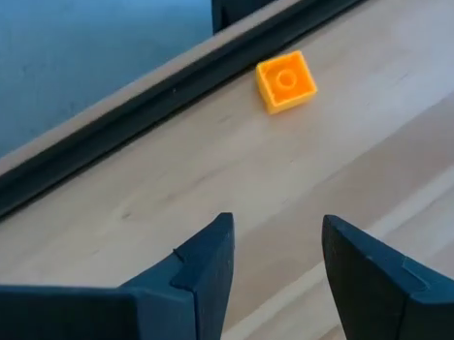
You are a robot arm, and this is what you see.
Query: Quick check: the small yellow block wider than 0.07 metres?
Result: No.
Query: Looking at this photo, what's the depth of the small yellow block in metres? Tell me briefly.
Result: It's about 0.219 metres away.
